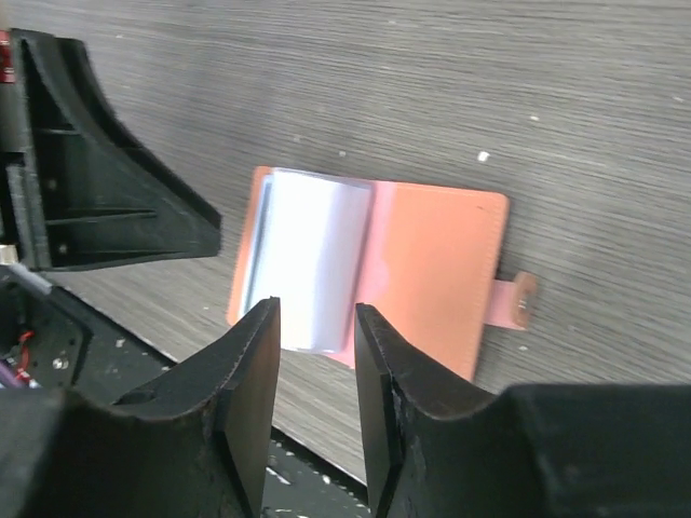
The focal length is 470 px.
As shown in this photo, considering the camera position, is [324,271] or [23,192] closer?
[23,192]

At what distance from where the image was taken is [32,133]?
184 millimetres

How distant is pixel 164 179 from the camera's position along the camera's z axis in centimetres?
24.4

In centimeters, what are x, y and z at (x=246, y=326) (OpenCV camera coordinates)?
(-2.5, 1.7, 11.8)

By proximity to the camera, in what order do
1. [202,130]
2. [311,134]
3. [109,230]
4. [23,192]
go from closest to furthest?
[23,192], [109,230], [311,134], [202,130]

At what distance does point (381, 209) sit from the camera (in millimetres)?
254

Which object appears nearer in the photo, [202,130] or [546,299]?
[546,299]

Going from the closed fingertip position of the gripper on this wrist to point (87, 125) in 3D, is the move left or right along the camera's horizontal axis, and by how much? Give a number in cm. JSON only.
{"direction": "left", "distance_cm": 10.0}

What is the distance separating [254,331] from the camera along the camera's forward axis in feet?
0.371

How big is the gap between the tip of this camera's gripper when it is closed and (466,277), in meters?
0.102

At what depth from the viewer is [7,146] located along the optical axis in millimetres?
186

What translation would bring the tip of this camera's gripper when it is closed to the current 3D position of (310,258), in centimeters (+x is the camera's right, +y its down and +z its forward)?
(-0.9, -1.8, 11.3)

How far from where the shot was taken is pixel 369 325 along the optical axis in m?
0.120

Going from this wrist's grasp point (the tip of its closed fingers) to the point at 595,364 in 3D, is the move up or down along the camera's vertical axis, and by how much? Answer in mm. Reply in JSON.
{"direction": "down", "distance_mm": 30}

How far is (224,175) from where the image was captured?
1.035ft

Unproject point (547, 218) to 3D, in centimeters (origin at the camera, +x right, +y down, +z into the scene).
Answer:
(9.6, -1.9, 22.6)

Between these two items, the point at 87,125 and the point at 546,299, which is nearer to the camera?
the point at 87,125

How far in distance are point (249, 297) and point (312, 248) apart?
55 mm

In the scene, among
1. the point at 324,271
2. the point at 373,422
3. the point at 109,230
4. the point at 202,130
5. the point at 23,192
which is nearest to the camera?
the point at 373,422

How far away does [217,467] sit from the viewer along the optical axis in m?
0.063

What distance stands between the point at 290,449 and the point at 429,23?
259mm

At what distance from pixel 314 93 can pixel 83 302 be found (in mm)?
264

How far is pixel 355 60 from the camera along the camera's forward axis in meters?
0.274

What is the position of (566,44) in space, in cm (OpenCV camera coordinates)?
(10.4, -10.1, 22.5)

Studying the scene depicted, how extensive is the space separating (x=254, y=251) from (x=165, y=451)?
0.794 ft

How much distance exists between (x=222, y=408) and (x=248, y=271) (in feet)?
0.732

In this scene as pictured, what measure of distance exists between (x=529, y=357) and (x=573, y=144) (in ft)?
0.337
